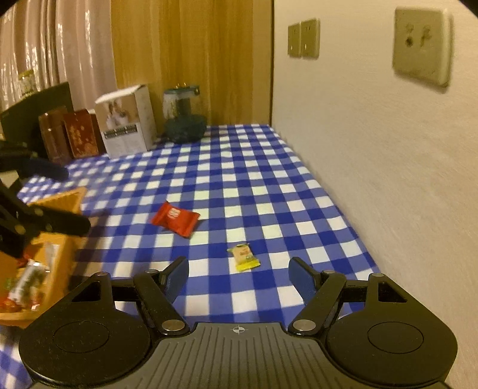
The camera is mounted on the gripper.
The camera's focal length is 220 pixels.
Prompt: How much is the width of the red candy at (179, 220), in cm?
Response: It's about 3.7 cm across.

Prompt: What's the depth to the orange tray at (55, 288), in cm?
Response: Its depth is about 19.0 cm.

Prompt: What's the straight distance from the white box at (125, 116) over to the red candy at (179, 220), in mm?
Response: That's roughly 394 mm.

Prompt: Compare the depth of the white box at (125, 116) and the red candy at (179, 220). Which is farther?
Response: The white box is further away.

